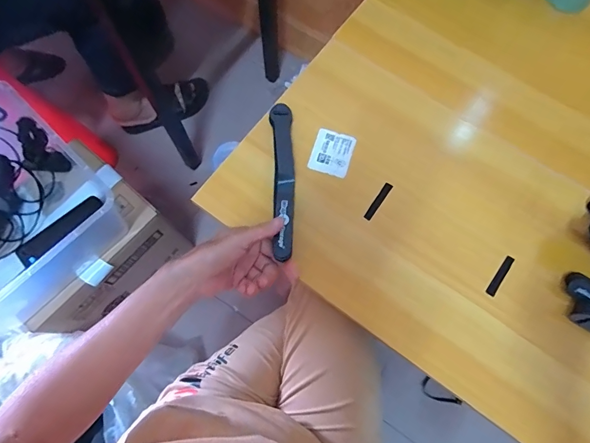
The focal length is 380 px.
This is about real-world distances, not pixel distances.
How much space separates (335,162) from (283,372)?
0.274m

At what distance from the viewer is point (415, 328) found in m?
0.467

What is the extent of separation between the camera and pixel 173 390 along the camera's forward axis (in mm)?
482

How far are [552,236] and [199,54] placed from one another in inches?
41.05

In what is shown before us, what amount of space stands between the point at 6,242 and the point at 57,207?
0.321 feet

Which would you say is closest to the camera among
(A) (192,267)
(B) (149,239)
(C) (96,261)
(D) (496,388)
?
(A) (192,267)

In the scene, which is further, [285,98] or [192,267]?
[285,98]

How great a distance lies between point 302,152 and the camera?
0.497 m

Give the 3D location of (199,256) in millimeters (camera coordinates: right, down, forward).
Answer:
(-96, 35, 375)

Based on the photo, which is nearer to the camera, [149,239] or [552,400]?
[552,400]

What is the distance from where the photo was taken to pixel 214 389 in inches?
18.62

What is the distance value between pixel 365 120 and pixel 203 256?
30.0cm

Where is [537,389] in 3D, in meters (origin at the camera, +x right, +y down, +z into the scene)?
(0.257, 0.178, 0.400)

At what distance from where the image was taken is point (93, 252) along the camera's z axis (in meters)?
0.653

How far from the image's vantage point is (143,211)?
68.0 centimetres

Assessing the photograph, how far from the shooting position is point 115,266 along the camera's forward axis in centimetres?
69.3

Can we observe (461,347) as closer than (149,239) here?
Yes

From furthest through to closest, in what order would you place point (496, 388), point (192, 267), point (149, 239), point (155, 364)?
point (155, 364)
point (149, 239)
point (496, 388)
point (192, 267)

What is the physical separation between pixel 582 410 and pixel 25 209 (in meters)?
0.846

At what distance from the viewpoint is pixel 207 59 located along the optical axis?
45.45 inches

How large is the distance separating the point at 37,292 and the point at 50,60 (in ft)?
2.166

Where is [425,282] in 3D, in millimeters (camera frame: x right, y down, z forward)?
(165, 77, 479)

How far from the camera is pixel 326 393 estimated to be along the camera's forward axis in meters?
0.442
